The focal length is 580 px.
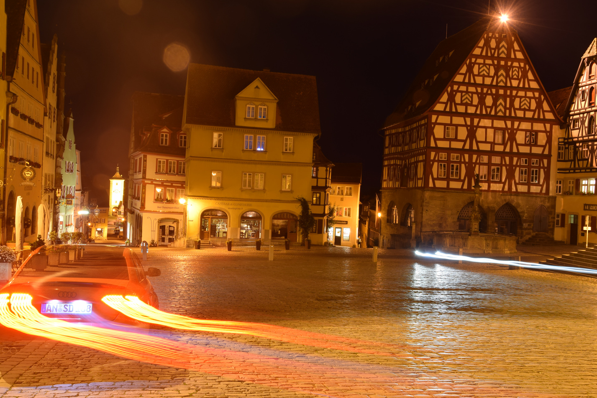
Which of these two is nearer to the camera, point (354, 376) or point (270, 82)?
point (354, 376)

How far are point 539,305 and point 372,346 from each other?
731cm

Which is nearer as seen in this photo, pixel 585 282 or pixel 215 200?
pixel 585 282

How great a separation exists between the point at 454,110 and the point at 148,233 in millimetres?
26979

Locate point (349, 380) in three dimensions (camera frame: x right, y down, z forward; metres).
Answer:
(0.63, 2.23, 7.10)

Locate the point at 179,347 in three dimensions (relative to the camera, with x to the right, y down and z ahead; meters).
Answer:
(-1.76, 2.20, 8.55)

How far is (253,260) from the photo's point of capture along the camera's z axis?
89.1 feet

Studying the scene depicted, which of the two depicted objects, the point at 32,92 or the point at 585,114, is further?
the point at 585,114

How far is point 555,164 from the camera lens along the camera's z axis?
159ft

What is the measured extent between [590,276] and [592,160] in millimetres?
26818

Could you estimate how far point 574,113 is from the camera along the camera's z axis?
4914cm

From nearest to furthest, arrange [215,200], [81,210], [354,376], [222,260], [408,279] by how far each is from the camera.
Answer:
[354,376] → [408,279] → [222,260] → [215,200] → [81,210]

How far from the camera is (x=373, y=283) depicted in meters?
18.6

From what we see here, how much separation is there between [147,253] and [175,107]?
2818 centimetres

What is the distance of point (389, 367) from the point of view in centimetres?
783

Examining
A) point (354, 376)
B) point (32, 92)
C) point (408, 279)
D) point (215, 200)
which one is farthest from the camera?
point (215, 200)

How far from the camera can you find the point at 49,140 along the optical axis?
4120cm

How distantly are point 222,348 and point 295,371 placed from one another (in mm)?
1589

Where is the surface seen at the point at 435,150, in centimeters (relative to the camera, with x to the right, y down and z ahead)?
(1098, -388, 4633)

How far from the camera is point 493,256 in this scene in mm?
34287

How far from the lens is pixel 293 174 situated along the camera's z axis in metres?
42.5

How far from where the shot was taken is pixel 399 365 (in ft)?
26.1

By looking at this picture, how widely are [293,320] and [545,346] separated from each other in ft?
14.8
